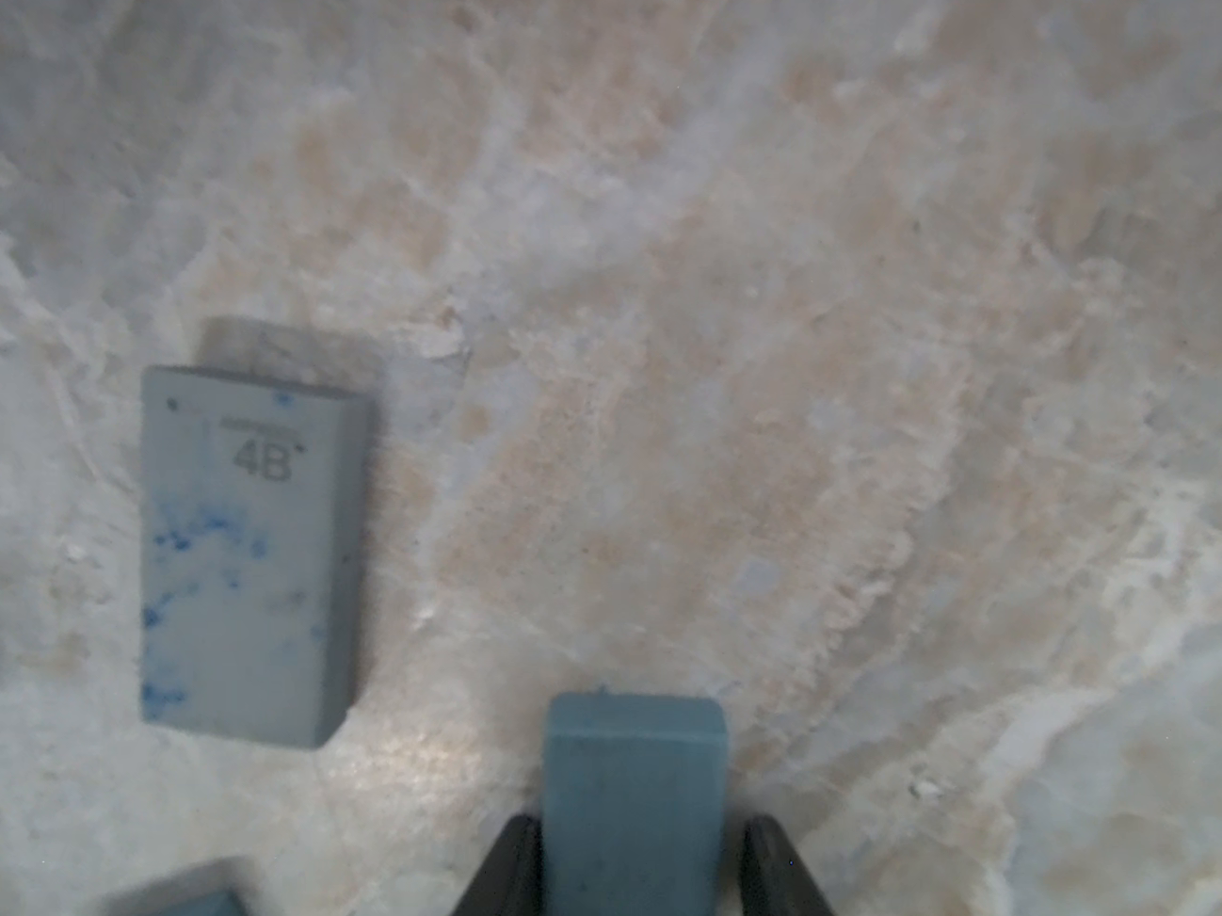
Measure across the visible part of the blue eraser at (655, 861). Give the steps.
True size ≈ 2.4 cm
Edges: (543, 856), (717, 865)
Size in the image = √((717 - 543)² + (865 - 856)²) = 174 px
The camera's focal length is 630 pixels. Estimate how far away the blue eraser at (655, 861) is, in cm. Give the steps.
Depth = focal length · true size / size in the image = 630 · 2.4 / 174 = 8.7 cm
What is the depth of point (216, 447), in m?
0.08
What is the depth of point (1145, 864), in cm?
9.7
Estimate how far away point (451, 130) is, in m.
0.08
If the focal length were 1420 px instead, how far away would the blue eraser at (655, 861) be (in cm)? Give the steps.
Depth = focal length · true size / size in the image = 1420 · 2.4 / 174 = 19.6 cm
